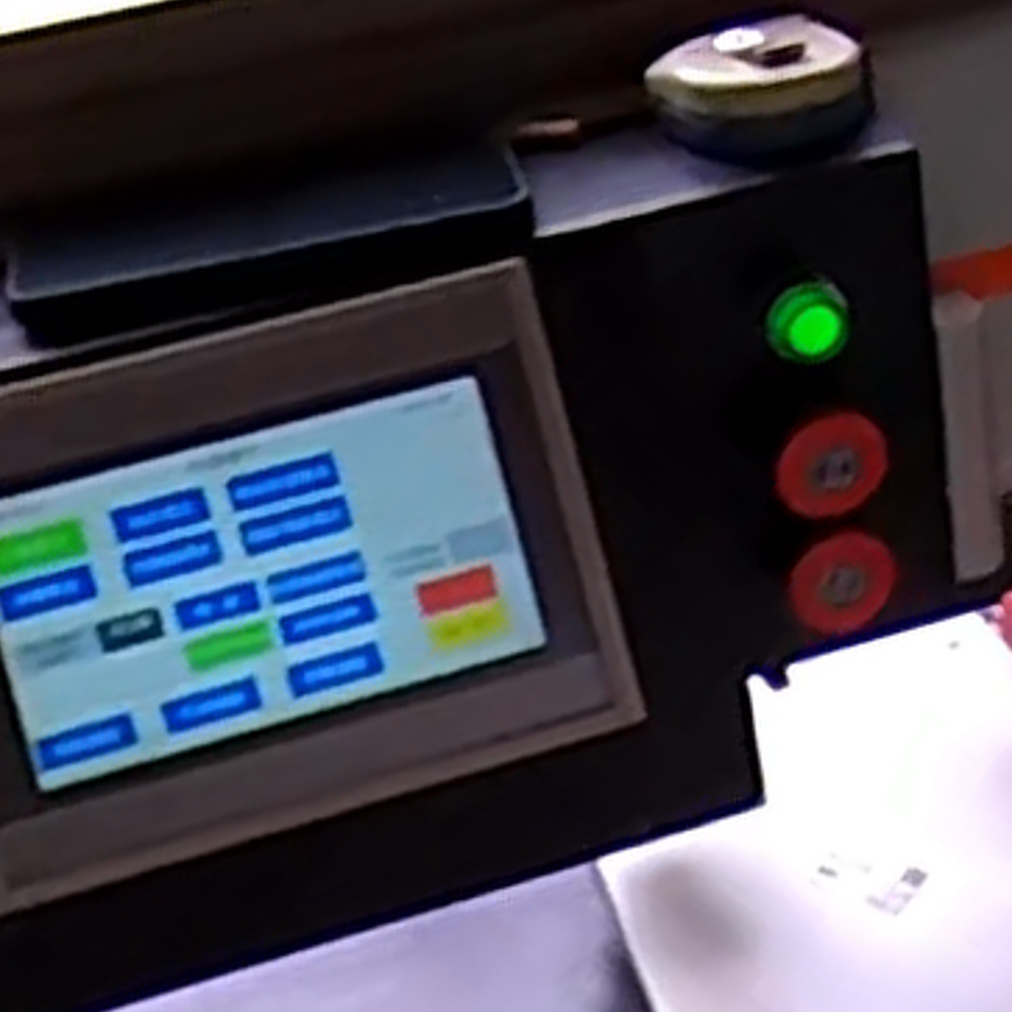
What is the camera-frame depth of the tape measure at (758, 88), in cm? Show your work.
Edge pixels: (655, 115), (870, 68)
Actual size parallel to the image plane ≈ 7.7 cm
Size in pixels = √((870 − 655)² + (115 − 68)²) = 220 px
Focal length ≈ 1910 px
Depth = focal length × actual size ÷ size in pixels = 1910 × 7.7 ÷ 220 = 66.8 cm
